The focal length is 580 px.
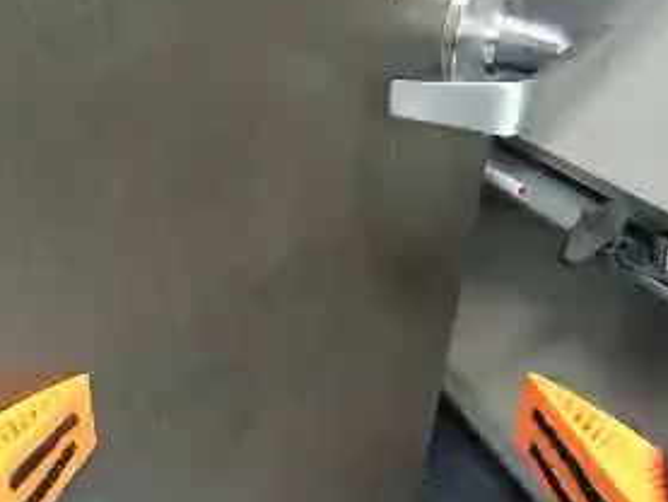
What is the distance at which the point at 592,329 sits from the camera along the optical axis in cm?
107.6

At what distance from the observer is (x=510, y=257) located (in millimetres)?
1252

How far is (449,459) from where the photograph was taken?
129.7cm

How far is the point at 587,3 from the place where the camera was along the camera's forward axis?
81.4cm

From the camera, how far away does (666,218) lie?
77.0cm

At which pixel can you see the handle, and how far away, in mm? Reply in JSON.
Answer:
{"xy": [461, 104], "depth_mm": 267}

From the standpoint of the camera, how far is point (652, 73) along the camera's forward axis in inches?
29.66

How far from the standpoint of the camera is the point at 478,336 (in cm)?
137.0

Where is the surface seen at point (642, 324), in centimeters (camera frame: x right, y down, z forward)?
(50.2, 12.1, 98.1)

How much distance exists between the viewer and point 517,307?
4.104 ft

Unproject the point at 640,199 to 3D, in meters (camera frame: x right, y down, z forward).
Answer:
(0.405, -0.069, 0.799)
